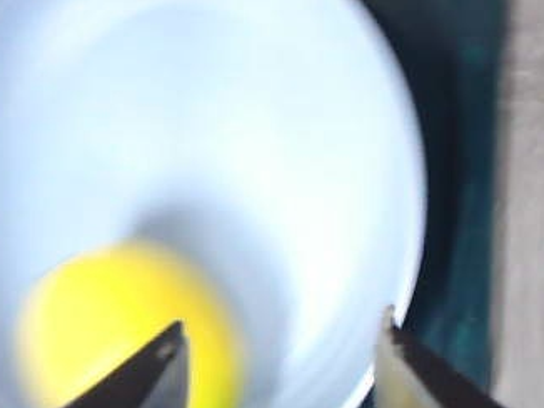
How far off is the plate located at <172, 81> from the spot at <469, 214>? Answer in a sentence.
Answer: The distance is about 112 millimetres.
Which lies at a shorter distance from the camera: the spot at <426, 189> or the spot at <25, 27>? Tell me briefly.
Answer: the spot at <426, 189>
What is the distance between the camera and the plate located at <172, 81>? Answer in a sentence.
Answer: That's 263 millimetres.
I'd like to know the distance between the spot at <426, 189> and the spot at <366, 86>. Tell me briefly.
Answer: Just about 39 millimetres.
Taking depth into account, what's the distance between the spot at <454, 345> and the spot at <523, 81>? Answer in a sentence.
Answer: It comes to 81 millimetres.
